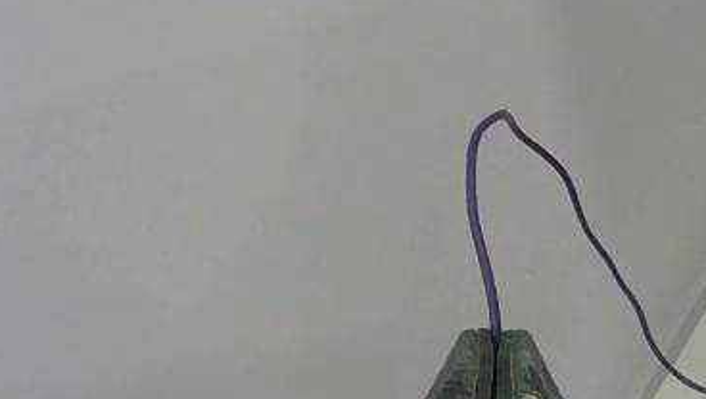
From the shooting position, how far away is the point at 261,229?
2.192ft

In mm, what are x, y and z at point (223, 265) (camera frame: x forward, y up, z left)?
(661, -51, 95)

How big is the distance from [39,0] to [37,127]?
0.08m

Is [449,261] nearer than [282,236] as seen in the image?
No

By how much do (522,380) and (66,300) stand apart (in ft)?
1.83

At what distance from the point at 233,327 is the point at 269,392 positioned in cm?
6.4

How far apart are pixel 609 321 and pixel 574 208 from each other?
12.9cm

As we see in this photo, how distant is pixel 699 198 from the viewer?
33.06 inches

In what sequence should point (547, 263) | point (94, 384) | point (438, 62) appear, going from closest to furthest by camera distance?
point (94, 384) → point (438, 62) → point (547, 263)

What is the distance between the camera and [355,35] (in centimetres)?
67.9

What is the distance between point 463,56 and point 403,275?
0.641 feet

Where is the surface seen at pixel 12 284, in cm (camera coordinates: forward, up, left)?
(60.9, -5.9, 22.6)

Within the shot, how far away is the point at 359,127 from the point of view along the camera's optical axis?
688 mm

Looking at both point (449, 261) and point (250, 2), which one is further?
point (449, 261)

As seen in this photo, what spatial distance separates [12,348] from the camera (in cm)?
61.3

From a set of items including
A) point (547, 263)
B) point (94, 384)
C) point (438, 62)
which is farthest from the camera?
point (547, 263)

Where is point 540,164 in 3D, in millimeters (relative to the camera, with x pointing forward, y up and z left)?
(758, 33, -175)

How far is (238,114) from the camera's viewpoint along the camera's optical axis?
653 millimetres

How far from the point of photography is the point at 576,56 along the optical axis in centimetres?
75.8

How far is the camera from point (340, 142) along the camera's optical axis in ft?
2.25

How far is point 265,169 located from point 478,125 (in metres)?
0.19

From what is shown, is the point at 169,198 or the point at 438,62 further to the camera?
the point at 438,62

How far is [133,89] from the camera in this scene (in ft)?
2.05
